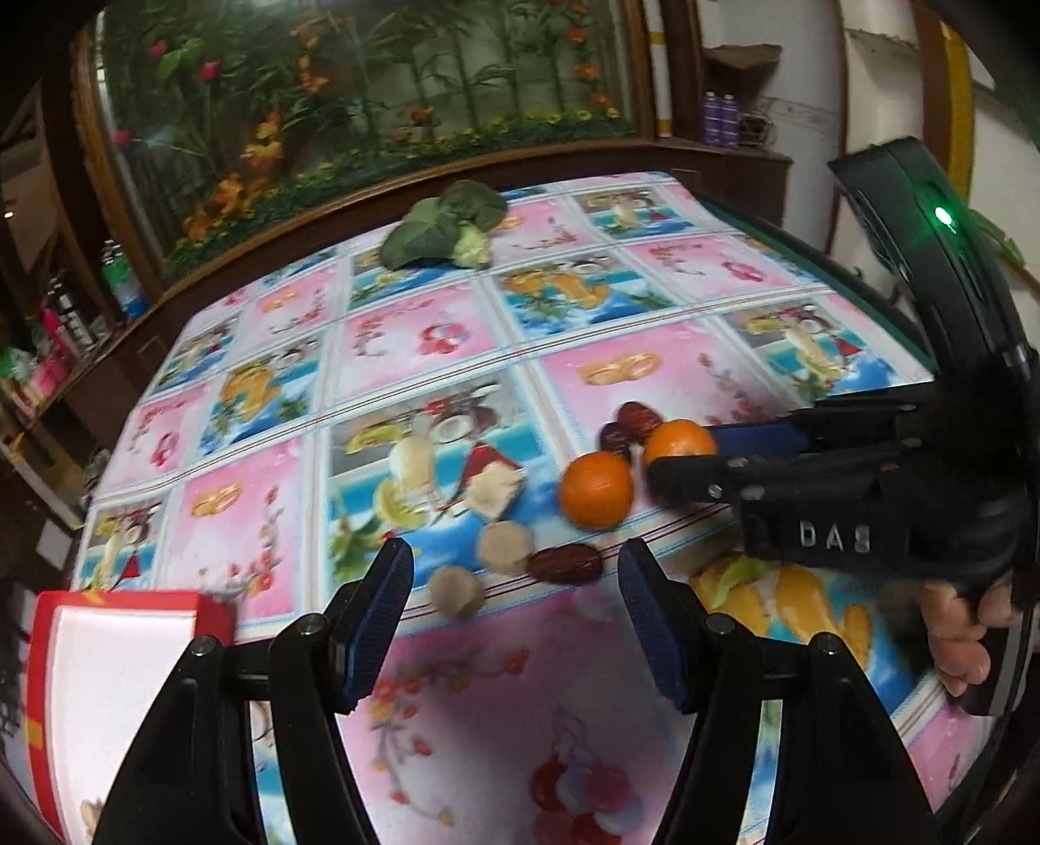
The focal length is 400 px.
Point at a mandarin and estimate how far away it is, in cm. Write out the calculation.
Location: (597, 488)
Edges: (596, 452), (596, 530)
Apparent size = 530 - 452 = 78 px
Actual size ≈ 3.2 cm
Depth = focal length · actual size / apparent size = 400 · 3.2 / 78 = 16.4 cm
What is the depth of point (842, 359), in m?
0.22
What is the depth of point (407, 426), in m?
0.23
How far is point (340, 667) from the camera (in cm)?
6.5
